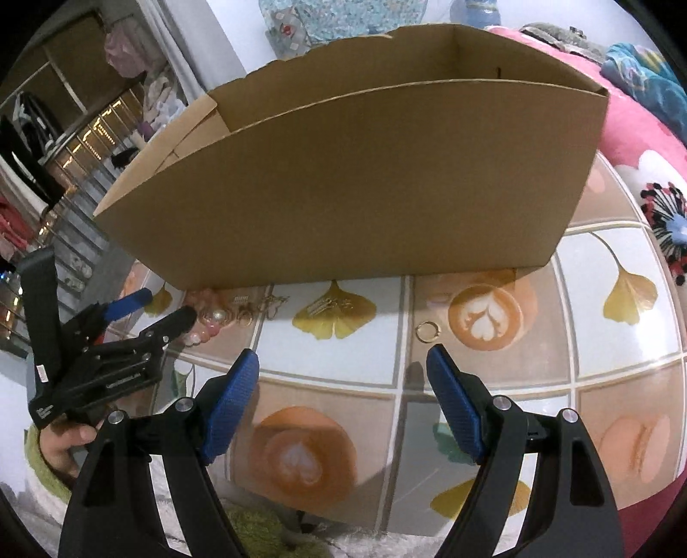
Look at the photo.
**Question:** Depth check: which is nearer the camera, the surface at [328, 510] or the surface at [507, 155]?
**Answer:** The surface at [507, 155] is closest.

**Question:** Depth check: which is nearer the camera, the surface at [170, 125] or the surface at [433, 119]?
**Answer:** The surface at [433, 119] is closest.

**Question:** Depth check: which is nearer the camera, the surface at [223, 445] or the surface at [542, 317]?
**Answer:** The surface at [223, 445] is closest.

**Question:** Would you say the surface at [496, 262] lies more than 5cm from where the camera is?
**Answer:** yes

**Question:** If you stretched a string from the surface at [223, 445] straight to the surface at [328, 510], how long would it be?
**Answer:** Approximately 8.1cm.

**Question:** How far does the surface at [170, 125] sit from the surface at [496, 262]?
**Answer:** Estimated: 30.6cm.

